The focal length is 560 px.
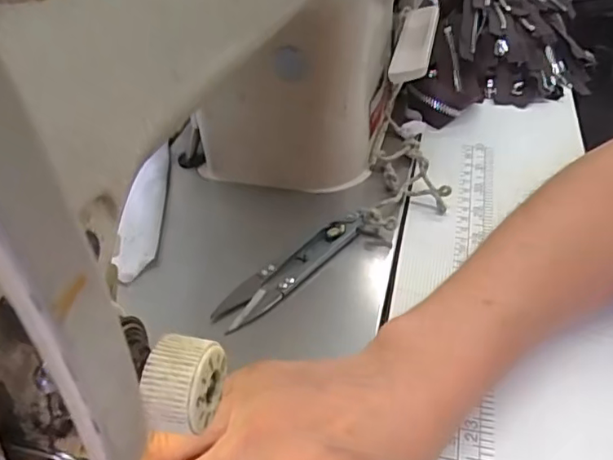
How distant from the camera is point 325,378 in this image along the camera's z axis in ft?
0.680

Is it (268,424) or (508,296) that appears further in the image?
(508,296)

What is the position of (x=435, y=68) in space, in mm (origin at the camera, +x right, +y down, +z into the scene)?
(112, -141, 480)

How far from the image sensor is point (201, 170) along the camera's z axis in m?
0.393

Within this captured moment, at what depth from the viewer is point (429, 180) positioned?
353 millimetres

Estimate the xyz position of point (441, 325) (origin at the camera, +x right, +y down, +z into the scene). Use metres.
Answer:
(0.057, 0.040, 0.231)

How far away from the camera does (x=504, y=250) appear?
252mm

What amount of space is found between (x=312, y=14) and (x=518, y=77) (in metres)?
0.248

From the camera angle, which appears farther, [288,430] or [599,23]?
[599,23]

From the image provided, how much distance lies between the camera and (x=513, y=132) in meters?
0.419

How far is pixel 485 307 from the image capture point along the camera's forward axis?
233mm

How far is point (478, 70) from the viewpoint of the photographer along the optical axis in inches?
18.28

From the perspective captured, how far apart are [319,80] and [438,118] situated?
0.455 feet

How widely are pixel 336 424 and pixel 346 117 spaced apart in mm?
205

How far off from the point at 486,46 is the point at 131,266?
0.339 metres

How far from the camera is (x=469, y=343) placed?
22.1cm

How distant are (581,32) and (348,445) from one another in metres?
0.676

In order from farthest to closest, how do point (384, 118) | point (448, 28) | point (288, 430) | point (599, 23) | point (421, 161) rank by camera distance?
point (599, 23), point (448, 28), point (384, 118), point (421, 161), point (288, 430)

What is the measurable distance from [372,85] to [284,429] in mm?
253

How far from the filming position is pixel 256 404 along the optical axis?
0.193 meters

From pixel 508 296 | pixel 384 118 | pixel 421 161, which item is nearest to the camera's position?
pixel 508 296

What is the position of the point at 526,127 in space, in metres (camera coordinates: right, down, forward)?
(0.171, -0.080, 0.426)

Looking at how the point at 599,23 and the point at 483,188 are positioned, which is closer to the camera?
the point at 483,188
